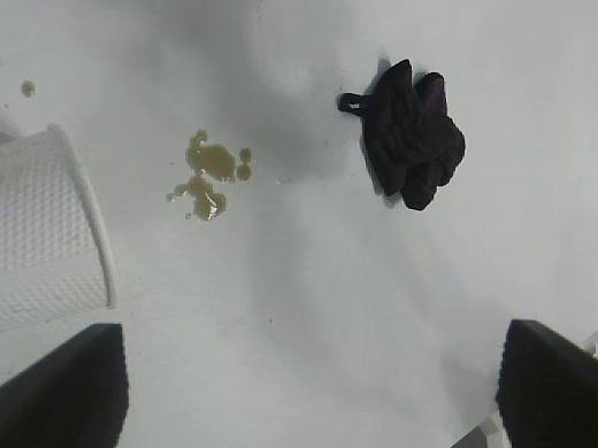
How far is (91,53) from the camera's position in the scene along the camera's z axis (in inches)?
13.04

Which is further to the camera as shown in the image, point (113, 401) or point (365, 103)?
point (365, 103)

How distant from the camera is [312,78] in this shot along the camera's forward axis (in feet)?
1.414

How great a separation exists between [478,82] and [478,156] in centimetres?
7.1

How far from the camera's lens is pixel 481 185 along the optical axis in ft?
1.921

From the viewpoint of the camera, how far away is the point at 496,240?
0.613 m

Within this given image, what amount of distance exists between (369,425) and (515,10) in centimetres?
42.2

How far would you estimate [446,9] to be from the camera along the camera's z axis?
1.687 feet

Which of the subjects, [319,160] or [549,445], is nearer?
[549,445]

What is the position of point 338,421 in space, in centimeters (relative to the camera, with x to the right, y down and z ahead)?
(3.3, 16.1, 48.6)

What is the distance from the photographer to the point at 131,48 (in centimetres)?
34.7

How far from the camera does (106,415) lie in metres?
0.113

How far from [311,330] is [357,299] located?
0.175 ft

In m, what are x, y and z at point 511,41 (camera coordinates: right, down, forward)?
(0.211, -0.182, 0.587)

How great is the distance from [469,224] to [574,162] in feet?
0.726

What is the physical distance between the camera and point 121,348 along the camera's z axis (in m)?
0.119

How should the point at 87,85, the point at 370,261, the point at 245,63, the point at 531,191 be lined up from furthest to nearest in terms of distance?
the point at 531,191
the point at 370,261
the point at 245,63
the point at 87,85
